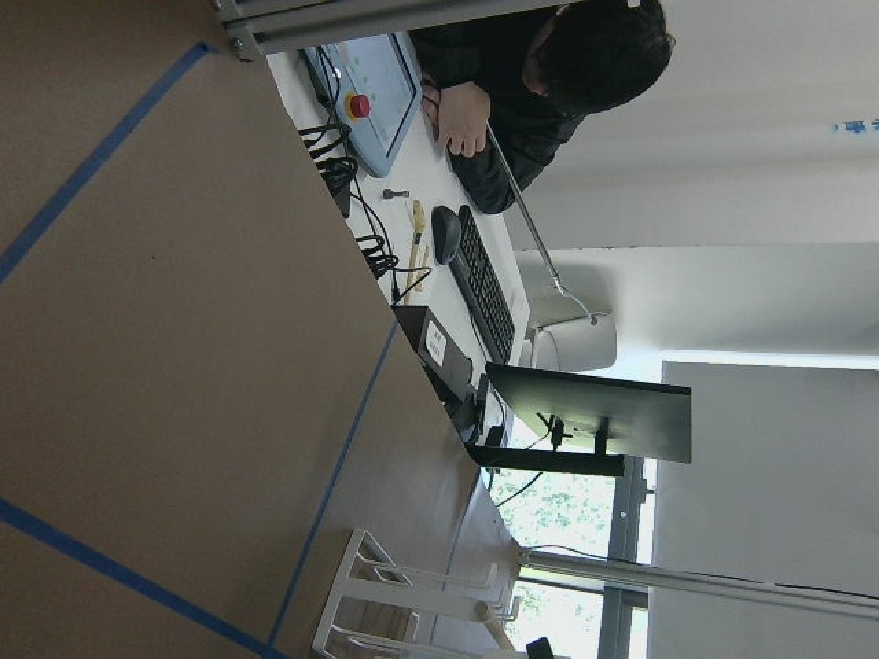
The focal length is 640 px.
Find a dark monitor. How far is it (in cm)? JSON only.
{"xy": [646, 415], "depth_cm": 104.5}
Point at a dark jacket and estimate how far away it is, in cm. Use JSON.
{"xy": [464, 47], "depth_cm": 103.8}
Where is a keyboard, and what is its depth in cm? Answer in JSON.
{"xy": [471, 267], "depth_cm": 131.8}
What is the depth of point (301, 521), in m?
0.63
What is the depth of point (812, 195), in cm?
215.1
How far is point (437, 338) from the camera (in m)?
1.03
